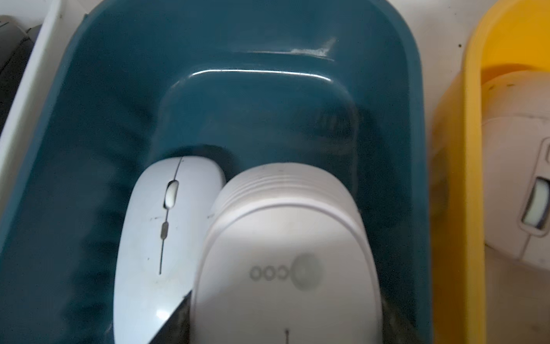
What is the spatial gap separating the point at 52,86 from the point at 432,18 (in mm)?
233

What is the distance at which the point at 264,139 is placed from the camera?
0.560ft

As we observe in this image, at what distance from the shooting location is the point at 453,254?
0.093 m

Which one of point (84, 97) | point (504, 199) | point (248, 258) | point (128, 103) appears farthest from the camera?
point (128, 103)

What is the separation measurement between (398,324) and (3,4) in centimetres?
29.7

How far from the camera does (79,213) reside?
135 mm

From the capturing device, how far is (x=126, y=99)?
0.517ft

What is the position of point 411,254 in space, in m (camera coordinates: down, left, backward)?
(0.027, -0.049, -0.094)

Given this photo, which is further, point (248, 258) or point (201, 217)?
point (201, 217)

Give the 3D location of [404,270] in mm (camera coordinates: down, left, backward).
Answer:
(34, -49, -99)

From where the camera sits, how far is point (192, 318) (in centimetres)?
7.9

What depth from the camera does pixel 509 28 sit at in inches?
4.45

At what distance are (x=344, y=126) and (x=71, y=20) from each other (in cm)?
16.4

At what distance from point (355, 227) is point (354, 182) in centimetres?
8.1

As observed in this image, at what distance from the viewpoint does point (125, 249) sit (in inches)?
5.69

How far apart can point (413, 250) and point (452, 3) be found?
0.183 metres

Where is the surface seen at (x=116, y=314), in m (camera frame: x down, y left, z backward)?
(0.066, 0.079, -0.140)

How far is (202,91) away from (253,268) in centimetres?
13.8

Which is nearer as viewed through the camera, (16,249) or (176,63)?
(16,249)

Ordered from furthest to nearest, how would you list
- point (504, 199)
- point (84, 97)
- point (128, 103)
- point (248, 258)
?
1. point (128, 103)
2. point (84, 97)
3. point (504, 199)
4. point (248, 258)

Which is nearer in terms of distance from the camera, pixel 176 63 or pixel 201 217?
pixel 201 217

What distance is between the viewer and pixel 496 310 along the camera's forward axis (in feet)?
0.382

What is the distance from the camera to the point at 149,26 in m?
0.144
